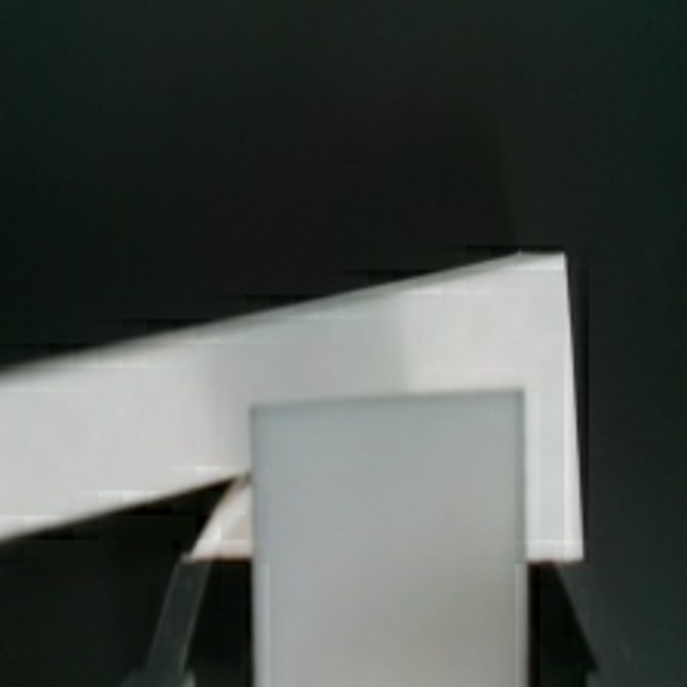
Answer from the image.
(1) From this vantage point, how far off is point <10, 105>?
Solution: 13.9 centimetres.
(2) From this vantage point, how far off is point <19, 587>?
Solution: 14.7 centimetres.
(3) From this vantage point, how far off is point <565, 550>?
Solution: 13.1 centimetres.
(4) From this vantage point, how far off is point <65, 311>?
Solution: 14.3 centimetres.
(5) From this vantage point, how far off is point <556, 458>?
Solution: 13.0 centimetres.
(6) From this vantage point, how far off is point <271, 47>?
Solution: 14.5 centimetres.
